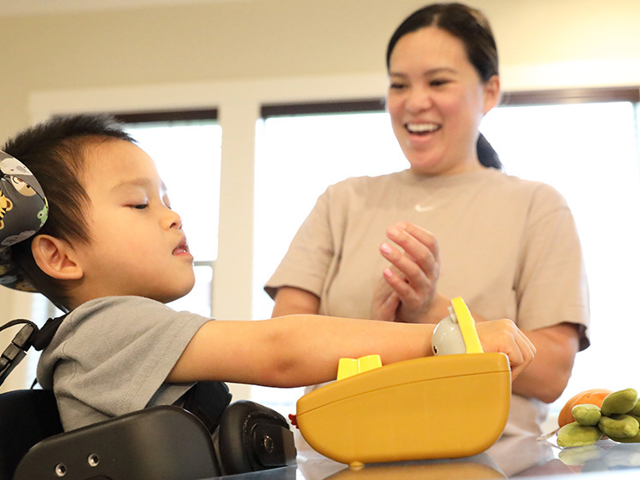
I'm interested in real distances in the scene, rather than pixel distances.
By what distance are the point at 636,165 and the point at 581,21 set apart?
0.84 meters

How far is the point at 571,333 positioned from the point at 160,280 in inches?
28.5

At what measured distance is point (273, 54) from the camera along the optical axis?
4.10 m

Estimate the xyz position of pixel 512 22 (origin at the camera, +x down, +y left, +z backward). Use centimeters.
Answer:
(-120, -106, -397)

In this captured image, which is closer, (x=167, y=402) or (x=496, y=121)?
(x=167, y=402)

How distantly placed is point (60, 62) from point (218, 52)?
0.96m

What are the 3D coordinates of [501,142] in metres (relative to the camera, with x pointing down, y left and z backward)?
(-0.52, -0.97, -3.85)

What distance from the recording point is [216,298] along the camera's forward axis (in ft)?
12.5

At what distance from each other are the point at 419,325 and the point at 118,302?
1.11 feet

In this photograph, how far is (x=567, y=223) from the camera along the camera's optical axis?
1309 mm

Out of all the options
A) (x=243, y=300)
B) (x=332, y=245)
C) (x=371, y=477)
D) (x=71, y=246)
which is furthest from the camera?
(x=243, y=300)

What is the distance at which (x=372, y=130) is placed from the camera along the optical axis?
157 inches

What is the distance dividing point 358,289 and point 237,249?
253cm

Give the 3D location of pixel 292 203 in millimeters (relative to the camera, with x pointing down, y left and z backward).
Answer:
(-199, 152, -3964)

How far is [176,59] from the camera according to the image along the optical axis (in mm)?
4176

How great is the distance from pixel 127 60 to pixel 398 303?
11.4ft

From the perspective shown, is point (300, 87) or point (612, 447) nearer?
point (612, 447)

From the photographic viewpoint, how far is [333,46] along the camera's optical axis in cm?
406

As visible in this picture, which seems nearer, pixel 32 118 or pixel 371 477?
pixel 371 477

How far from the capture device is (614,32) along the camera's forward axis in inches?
154

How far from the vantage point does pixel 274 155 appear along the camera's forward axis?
159 inches

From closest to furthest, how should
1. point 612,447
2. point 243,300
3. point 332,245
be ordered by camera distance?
point 612,447 → point 332,245 → point 243,300

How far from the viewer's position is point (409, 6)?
4.03 meters
